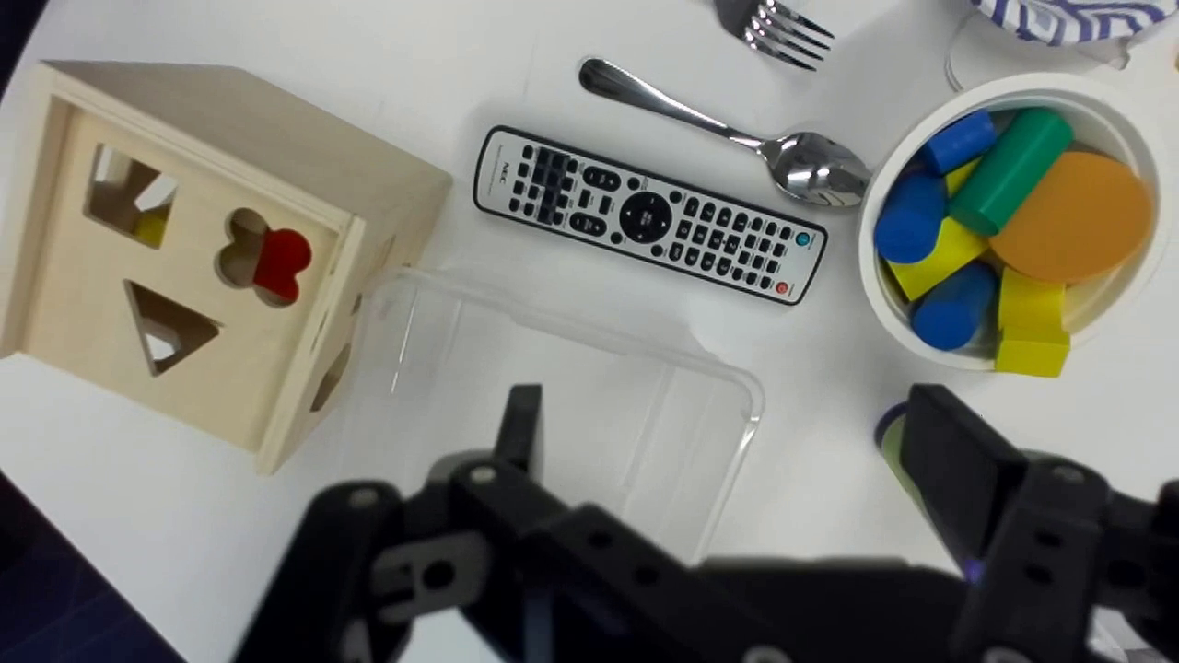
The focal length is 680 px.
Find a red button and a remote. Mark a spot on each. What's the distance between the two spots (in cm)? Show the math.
Red button: at (782, 287), depth ≈ 39.9 cm
Remote: at (650, 215), depth ≈ 37.9 cm
Difference across the image ≈ 8.8 cm
Depth difference = 39.9 - 37.9 = 2.0 cm
Total distance = sqrt(difference across the image^2 + depth difference^2) = sqrt(8.8^2 + 2.0^2) = 9.0 cm
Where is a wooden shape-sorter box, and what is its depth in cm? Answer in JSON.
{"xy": [184, 259], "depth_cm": 29.1}
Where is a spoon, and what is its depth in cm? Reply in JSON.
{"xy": [682, 110], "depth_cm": 37.7}
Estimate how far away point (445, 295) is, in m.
0.425
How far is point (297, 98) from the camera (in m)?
0.382
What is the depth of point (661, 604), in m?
0.079
